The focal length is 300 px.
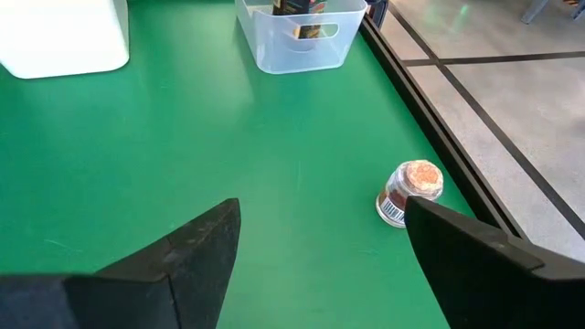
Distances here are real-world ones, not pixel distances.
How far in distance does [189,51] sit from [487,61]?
2240mm

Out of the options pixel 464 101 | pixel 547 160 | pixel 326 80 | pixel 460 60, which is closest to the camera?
pixel 326 80

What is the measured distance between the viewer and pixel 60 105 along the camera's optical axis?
1.048 ft

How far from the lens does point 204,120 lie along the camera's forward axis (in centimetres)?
32.7

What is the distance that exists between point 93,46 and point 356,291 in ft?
1.218

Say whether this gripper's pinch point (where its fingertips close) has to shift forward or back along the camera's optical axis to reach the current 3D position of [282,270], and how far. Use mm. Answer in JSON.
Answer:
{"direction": "forward", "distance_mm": 128}

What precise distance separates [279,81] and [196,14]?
20.4 cm

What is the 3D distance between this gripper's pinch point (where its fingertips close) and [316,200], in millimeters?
172

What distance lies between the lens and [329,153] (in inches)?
12.40

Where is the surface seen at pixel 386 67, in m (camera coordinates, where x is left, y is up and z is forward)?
(-0.133, 0.136, 0.414)

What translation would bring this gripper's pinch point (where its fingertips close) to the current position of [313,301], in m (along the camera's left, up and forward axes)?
(-0.007, -0.085, 0.116)

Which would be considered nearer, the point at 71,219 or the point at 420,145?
the point at 71,219

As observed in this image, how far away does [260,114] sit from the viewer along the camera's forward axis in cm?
34.0

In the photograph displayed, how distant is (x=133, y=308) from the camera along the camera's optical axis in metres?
0.049

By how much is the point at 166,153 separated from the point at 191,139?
2.8 centimetres

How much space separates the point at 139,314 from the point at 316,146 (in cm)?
27.8

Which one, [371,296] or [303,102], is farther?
[303,102]

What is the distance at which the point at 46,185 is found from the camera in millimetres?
261

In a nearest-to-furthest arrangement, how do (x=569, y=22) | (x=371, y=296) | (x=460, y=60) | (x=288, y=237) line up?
(x=371, y=296) < (x=288, y=237) < (x=460, y=60) < (x=569, y=22)

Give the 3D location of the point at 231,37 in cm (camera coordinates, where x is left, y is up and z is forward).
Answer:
(8.7, 18.5, 43.4)

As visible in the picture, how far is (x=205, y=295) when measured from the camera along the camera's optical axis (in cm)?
7.6

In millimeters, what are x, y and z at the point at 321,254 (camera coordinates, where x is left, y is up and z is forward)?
(-25, -75, 248)

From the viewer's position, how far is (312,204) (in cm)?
27.6

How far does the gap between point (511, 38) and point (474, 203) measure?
103.56 inches

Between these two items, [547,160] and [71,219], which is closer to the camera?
[71,219]

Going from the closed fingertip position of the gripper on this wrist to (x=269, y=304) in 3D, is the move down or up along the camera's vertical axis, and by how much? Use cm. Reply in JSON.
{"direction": "down", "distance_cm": 8.6}

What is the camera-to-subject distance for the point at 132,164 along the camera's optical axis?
0.283m
